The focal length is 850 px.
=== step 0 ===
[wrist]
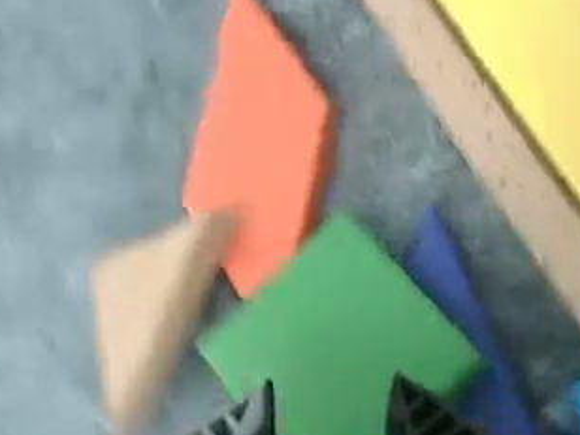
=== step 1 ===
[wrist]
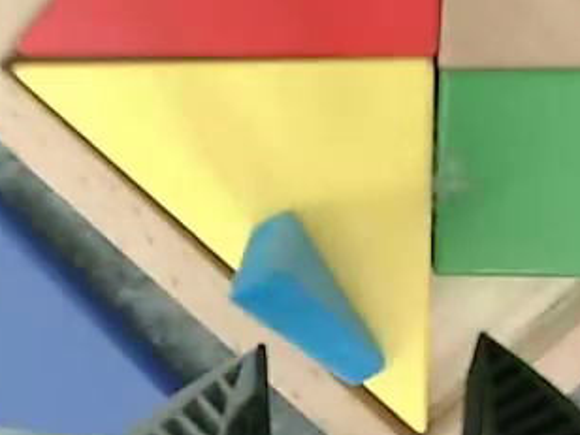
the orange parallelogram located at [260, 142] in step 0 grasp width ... 0.027 m
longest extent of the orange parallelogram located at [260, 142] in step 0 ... 0.048 m
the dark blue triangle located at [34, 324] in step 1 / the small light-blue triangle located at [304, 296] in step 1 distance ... 0.054 m
